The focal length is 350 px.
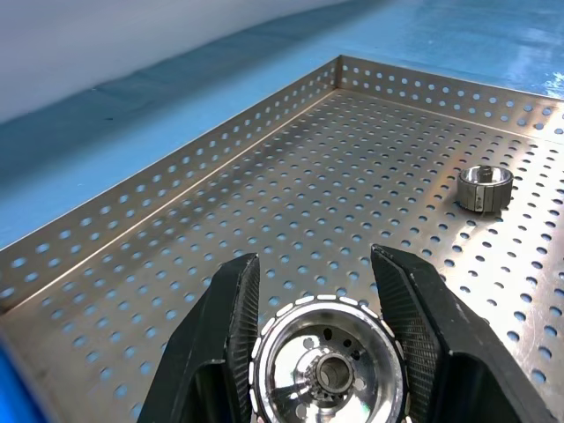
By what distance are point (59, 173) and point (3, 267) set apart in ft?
0.496

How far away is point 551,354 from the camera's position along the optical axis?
7.13 inches

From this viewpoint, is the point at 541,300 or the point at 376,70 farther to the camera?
the point at 376,70

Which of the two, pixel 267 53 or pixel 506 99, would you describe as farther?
pixel 267 53

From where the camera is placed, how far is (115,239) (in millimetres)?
265

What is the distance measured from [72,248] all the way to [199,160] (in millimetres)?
121

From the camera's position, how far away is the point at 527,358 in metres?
0.181

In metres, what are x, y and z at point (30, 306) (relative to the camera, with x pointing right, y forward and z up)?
(-0.166, 0.224, -0.060)

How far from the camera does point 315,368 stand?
75 mm

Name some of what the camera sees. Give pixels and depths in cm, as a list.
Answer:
- small shiny metal roller [327,372]: 7.6 cm

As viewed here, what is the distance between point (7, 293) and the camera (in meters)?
0.220

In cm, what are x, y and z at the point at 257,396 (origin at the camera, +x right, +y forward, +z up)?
(-0.5, 7.2, -3.8)

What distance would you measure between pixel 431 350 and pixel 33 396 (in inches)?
8.20

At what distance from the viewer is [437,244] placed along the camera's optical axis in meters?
0.241

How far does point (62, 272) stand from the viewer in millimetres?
242

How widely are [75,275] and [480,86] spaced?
1.273ft

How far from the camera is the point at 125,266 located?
245 mm

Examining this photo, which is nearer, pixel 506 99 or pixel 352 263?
pixel 352 263
